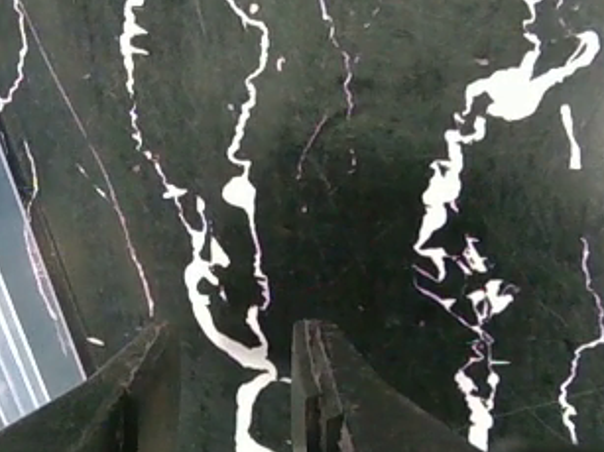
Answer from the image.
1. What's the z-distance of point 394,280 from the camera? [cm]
15.3 cm
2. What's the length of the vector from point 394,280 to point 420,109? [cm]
3.5 cm
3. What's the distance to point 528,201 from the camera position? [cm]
13.9 cm
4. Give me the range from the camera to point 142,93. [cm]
15.6 cm
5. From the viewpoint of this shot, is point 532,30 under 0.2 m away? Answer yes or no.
Yes
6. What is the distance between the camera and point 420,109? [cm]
13.9 cm
